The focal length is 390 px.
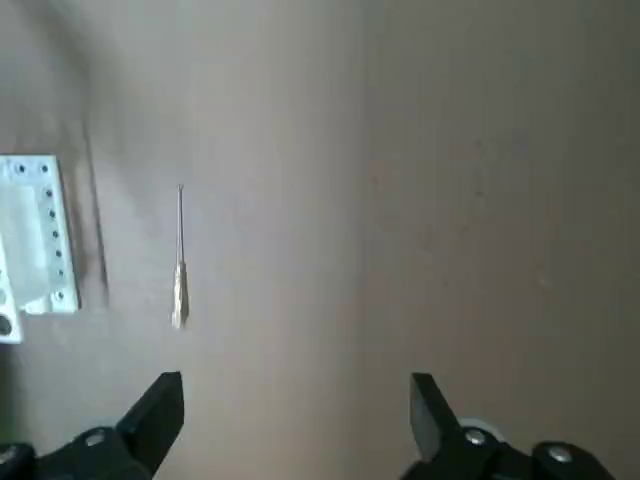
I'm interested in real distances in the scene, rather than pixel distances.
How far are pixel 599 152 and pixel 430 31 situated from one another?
0.225 metres

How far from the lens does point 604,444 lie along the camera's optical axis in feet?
1.601

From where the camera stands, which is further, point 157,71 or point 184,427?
point 184,427

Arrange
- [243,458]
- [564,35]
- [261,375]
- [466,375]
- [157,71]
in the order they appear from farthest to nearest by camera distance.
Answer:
[243,458] → [261,375] → [466,375] → [157,71] → [564,35]

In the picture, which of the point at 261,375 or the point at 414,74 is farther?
the point at 261,375

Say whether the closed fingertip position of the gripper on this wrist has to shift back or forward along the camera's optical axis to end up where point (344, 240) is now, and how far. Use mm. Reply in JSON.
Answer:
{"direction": "forward", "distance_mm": 322}

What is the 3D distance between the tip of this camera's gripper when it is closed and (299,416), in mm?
433

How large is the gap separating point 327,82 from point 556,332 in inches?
15.88

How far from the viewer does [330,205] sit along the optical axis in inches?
18.50

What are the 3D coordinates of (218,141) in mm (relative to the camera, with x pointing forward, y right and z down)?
(472, -126, -122)

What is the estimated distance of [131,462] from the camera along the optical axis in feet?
0.263

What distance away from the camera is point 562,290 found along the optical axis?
1.487 ft

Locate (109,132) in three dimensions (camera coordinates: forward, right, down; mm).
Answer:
(490, -270, -139)

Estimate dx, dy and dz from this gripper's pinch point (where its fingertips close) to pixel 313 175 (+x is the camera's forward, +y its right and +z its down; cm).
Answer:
(30.9, -0.1, -13.4)

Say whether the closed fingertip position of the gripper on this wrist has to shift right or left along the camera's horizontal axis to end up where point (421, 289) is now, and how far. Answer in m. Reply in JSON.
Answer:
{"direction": "right", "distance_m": 0.132}

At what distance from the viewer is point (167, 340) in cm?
54.6

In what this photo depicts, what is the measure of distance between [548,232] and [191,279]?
0.446 metres

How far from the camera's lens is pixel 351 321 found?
1.640 feet

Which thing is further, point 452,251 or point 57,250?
point 57,250

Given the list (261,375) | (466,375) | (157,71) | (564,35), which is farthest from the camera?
(261,375)

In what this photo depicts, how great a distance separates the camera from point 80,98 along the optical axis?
1.592ft

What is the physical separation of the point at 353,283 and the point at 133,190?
31.0 cm

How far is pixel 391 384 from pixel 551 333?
0.207m

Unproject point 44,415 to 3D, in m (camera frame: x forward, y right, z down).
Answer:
(0.608, -0.438, 0.275)

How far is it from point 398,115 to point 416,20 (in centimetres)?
9.9

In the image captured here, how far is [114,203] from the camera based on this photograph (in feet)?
1.676

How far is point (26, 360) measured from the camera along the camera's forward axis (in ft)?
1.934
